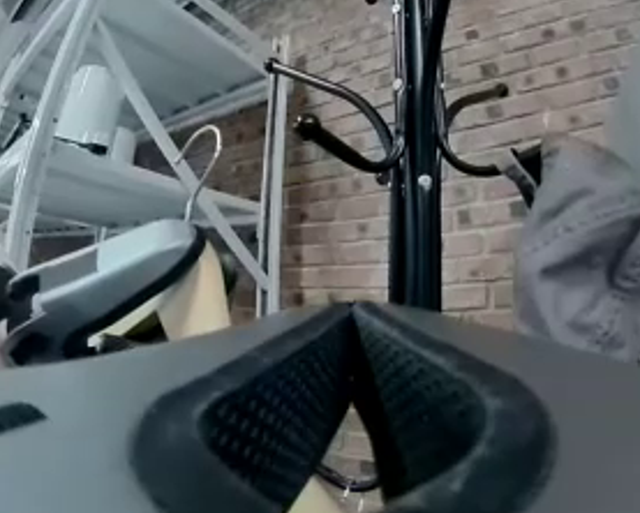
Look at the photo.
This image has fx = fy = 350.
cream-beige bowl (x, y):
Cream-beige bowl not found
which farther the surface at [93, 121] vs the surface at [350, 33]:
The surface at [350, 33]
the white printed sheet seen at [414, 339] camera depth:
Not found
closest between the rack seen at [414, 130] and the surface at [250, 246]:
The rack seen at [414, 130]
